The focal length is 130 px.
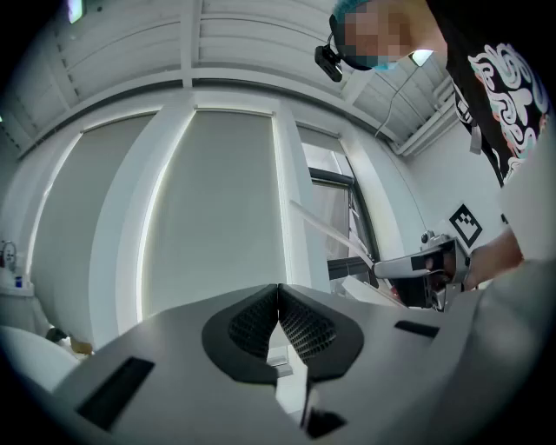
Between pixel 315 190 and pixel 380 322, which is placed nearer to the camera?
pixel 380 322

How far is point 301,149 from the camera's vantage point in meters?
0.793

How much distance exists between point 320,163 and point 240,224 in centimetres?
109.2

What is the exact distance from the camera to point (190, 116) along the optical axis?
91.4 cm

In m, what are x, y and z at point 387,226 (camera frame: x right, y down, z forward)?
(0.917, 0.036, 0.917)

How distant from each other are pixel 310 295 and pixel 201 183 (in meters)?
0.884

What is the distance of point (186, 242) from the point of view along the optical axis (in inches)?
24.22

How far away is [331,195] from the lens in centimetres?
127.7

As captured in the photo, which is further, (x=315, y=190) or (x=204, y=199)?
(x=315, y=190)

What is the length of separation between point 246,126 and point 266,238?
1034 mm

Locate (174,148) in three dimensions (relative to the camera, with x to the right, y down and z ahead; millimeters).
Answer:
(-796, -569, 772)

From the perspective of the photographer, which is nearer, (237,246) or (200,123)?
(237,246)

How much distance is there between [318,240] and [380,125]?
200.0 cm

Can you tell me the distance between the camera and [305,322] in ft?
0.228

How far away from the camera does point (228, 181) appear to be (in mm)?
799

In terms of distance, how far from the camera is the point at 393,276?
0.133 m

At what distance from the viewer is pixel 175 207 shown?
0.656m

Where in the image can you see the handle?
[326, 230]
